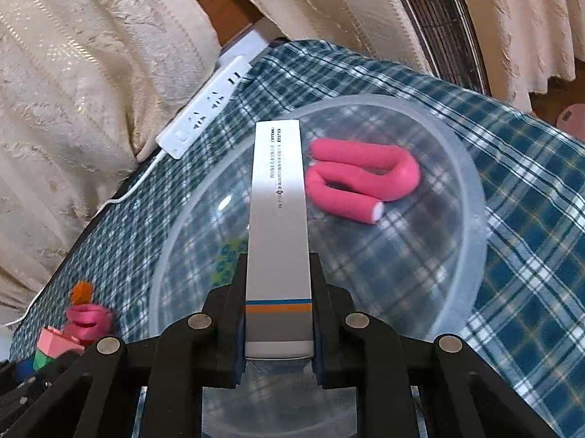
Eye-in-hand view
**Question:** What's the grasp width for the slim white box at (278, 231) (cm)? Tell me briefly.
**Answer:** The real width of the slim white box at (278, 231) is roughly 2.1cm.

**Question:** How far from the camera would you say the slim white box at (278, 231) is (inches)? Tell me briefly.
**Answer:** The slim white box at (278, 231) lies at roughly 4.3in from the camera.

